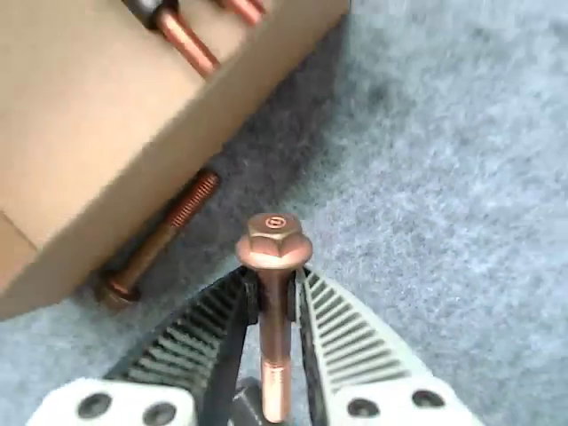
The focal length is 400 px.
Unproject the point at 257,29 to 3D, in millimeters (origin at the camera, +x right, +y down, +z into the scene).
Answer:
(-5, -46, 105)

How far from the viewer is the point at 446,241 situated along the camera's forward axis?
0.16 metres

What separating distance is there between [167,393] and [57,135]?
13.2cm

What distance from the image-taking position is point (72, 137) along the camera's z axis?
0.17m

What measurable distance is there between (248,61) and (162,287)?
0.10m

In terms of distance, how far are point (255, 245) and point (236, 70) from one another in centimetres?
5.0

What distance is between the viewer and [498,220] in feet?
0.53

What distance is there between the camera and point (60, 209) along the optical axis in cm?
17.0

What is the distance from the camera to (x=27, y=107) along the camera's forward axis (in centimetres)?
16.6

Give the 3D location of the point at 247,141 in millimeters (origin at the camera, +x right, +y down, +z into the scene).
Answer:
(-12, -27, 165)

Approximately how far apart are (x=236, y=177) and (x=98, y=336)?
90mm

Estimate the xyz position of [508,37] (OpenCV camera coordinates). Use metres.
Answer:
(0.089, -0.065, 0.155)

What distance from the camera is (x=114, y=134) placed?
6.49 inches

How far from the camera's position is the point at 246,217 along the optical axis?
16.7 cm

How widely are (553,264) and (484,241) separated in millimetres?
28

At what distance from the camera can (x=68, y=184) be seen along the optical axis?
0.553 ft

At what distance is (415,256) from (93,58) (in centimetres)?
15.2

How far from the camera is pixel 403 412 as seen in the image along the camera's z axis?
69mm
